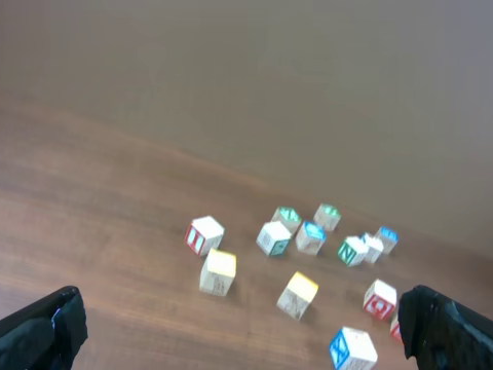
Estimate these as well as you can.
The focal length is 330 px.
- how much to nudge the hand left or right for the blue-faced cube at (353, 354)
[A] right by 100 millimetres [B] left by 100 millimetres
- A
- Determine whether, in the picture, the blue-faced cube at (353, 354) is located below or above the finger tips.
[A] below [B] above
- A
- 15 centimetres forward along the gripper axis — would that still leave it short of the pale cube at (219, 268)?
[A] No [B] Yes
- B
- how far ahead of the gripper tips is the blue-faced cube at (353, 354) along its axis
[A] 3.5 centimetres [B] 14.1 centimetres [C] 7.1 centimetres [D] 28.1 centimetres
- B
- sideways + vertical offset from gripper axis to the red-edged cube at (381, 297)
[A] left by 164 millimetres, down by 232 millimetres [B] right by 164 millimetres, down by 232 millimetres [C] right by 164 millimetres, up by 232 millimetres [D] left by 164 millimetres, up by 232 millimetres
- B
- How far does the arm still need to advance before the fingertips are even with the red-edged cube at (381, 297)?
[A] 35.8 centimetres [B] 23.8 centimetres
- B
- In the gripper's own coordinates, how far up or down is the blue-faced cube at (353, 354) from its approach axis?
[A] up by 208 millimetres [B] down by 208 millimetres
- B
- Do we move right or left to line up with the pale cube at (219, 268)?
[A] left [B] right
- A
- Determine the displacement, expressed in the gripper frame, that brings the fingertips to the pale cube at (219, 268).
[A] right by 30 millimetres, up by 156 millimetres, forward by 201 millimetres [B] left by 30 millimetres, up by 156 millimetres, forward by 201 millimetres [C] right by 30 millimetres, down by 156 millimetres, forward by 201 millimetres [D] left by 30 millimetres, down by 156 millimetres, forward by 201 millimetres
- D
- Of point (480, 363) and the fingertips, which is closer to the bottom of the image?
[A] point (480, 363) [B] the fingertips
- A
